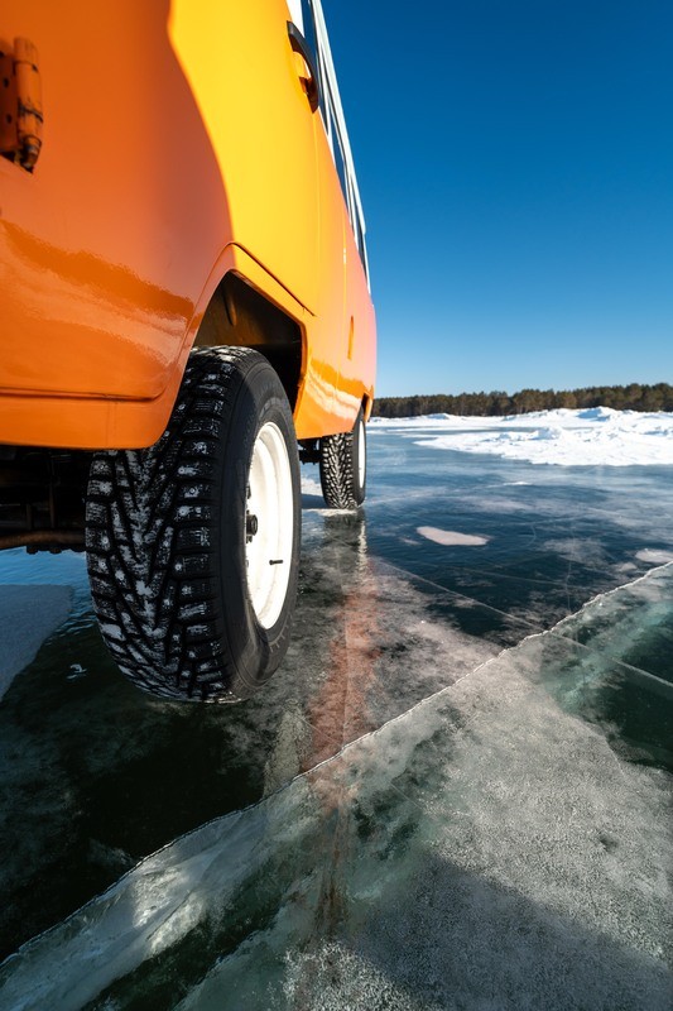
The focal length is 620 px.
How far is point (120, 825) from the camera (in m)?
0.964
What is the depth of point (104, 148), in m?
0.803
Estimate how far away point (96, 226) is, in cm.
79.8
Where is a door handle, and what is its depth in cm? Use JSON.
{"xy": [309, 63], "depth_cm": 133.4}
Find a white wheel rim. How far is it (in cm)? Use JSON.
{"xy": [268, 525], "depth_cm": 146.7}
